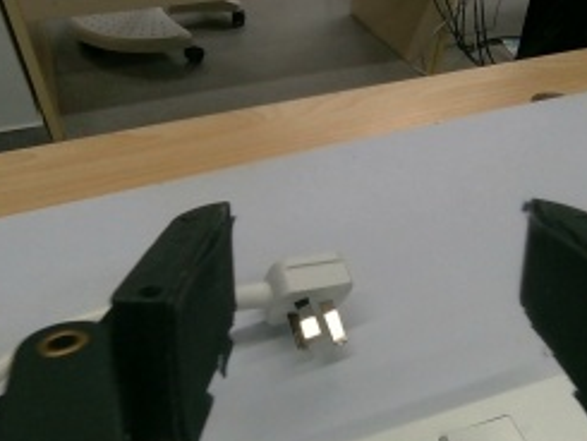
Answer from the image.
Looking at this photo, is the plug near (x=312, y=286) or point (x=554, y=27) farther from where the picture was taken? point (x=554, y=27)
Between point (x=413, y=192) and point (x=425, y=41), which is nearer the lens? point (x=413, y=192)
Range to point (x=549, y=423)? about 18.7 cm
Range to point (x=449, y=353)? about 23.6 cm
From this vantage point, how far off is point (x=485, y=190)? about 32.2 cm
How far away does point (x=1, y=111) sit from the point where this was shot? about 127.1 cm
